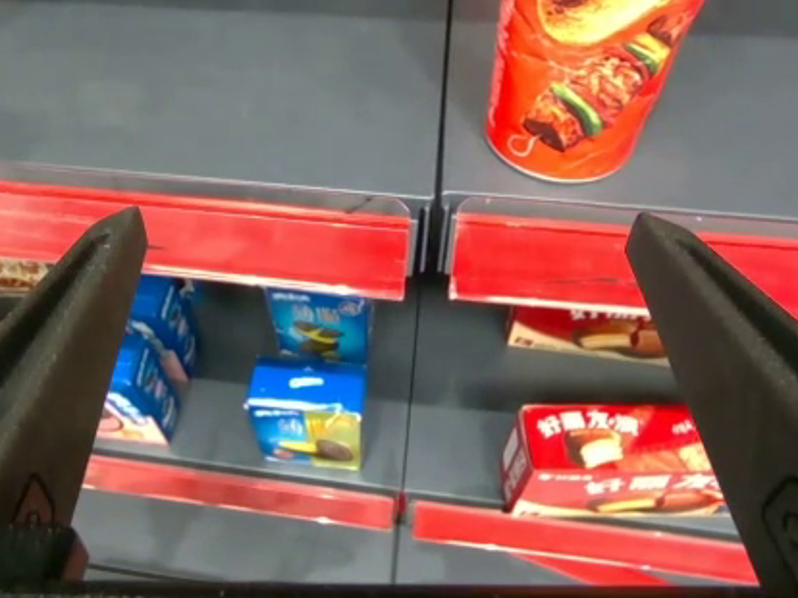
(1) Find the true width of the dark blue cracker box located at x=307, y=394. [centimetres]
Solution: About 9.0 centimeters.
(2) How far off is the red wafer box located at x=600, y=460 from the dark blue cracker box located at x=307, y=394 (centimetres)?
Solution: About 23.3 centimeters.
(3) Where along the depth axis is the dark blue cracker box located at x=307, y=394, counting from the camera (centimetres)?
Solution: About 49.7 centimeters.
